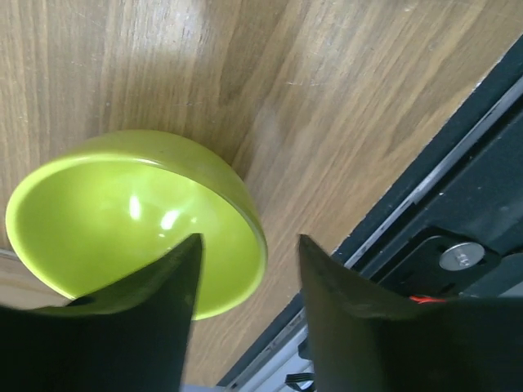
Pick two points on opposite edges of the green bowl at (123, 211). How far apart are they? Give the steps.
Real span: about 10.8 cm
Opposite edges: (11, 197), (265, 240)
Span in pixels = sqrt((265 - 11)^2 + (240 - 197)^2) = 258 px
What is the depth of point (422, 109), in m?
0.162
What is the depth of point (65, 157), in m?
0.120
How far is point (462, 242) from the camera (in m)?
0.228
